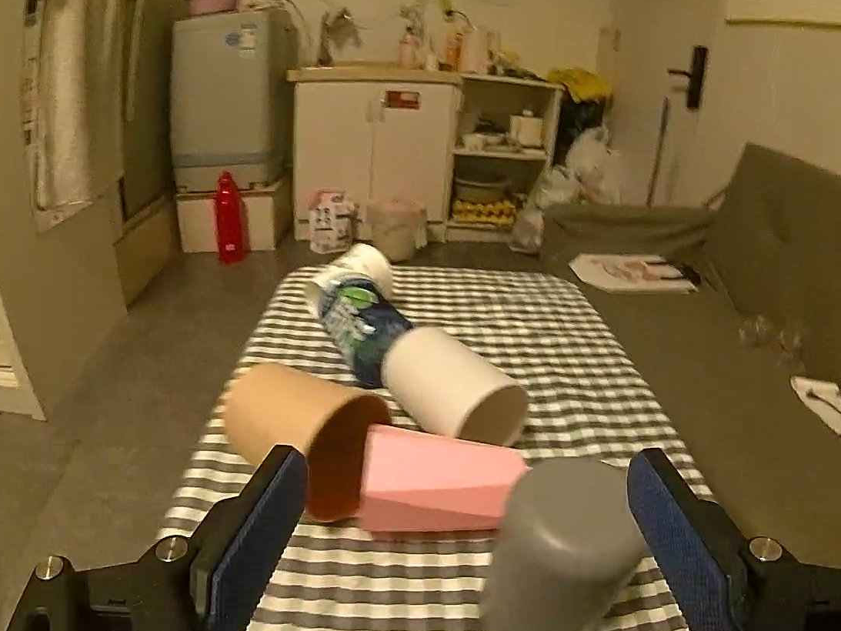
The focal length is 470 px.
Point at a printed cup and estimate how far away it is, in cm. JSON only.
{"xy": [354, 314], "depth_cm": 39.5}
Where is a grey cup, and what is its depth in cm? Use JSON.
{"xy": [560, 557], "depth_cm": 16.8}
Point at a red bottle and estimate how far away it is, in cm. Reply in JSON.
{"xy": [229, 219], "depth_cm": 179.3}
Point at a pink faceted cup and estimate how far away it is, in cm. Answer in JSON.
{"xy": [437, 488], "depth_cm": 25.3}
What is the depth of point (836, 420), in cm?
72.0
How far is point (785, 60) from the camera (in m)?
1.007
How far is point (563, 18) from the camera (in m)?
2.110
